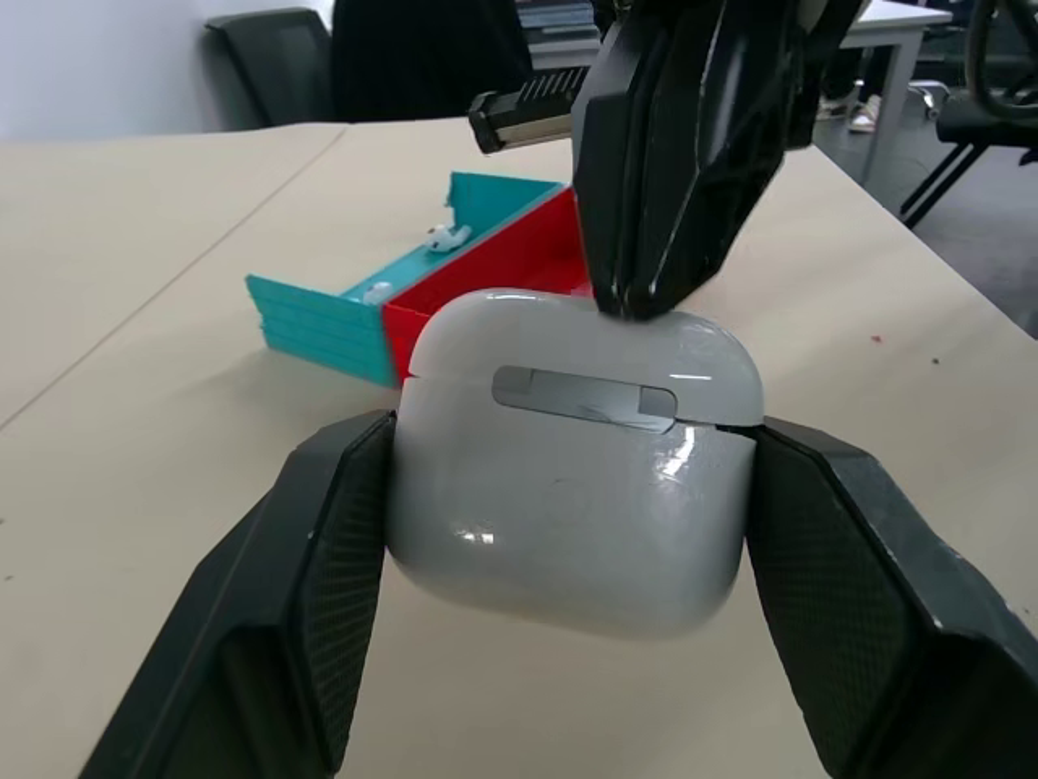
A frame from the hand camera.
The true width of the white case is 5.0 cm.
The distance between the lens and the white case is 8.4 cm.
